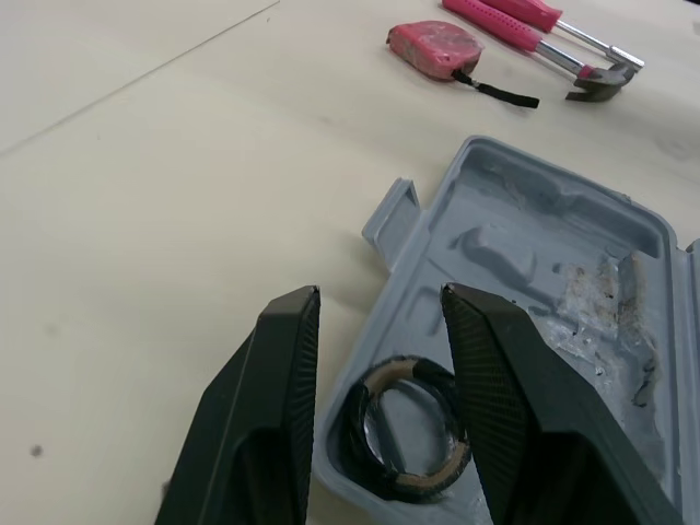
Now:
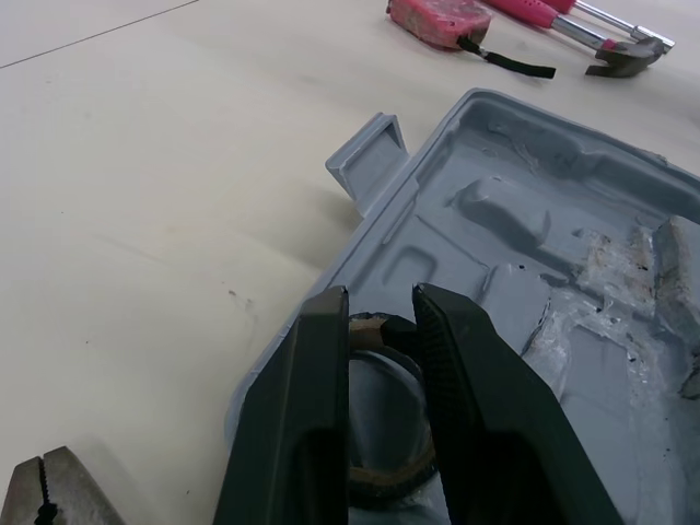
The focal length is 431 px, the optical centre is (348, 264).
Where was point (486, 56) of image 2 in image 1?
[477, 86]
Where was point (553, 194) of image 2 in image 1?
[539, 230]
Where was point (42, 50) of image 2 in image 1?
[85, 102]
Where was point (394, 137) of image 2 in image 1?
[411, 198]
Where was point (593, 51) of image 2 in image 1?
[572, 75]
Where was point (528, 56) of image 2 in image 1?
[514, 83]
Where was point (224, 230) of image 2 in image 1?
[274, 278]
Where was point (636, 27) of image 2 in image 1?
[610, 47]
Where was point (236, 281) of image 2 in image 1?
hidden
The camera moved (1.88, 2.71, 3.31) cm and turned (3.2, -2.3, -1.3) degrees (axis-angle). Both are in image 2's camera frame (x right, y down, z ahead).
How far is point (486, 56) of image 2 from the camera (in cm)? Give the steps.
In image 1: (477, 86)
Lens distortion: small
Corrected for the turn = (477, 86) rotated by (-3.2, 2.3, 1.3) degrees = (497, 115)
Parallax in y = 115 − 56 = 59 px
Pixels from centre = 115 − 264 = -149 px
Depth = (focal length × move down − pixels from centre × move ahead) / parallax = (431 × 2.71 − (-149) × 3.31) / 59 = (1168.01 − (-493.19)) / 59 = 1661.2 / 59 = 28.2 cm
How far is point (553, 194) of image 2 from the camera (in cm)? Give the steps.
In image 1: (539, 230)
Lens distortion: small
Corrected for the turn = (539, 230) rotated by (-3.2, 2.3, 1.3) degrees = (560, 258)
Parallax in y = 258 − 194 = 64 px
Pixels from centre = 258 − 264 = -6 px
Depth = (focal length × move down − pixels from centre × move ahead) / parallax = (431 × 2.71 − (-6) × 3.31) / 64 = (1168.01 − (-19.86)) / 64 = 1187.87 / 64 = 18.6 cm
